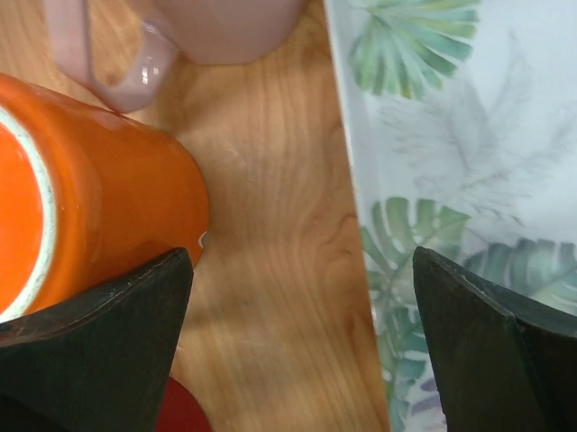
Query: If the image centre were the origin and the x-axis pointed right, would the tray at (537, 136)'s x value be negative or positive? Format: JSON
Result: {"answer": "positive"}
Query: Was the camera aimed too far left to have the tray at (537, 136) centred? Format: JSON
Result: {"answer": "yes"}
